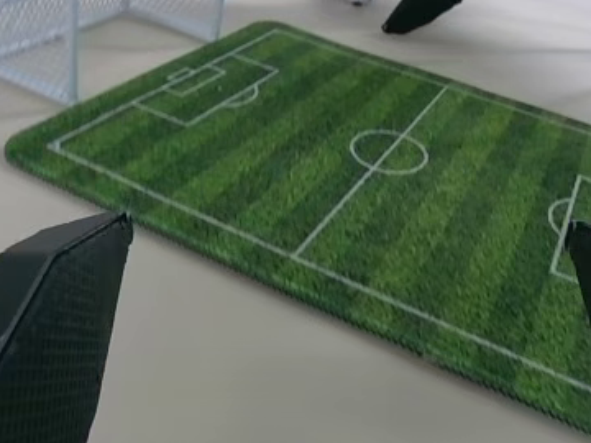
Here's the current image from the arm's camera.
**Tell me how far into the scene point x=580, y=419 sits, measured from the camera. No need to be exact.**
0.16 m

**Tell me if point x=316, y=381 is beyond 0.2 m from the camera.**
no

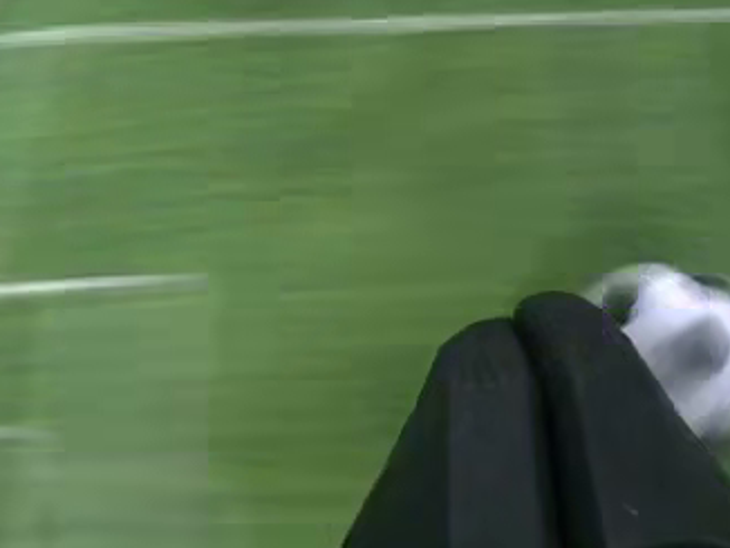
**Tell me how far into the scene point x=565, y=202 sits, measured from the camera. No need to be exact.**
0.13 m

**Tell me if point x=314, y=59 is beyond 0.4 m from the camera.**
no

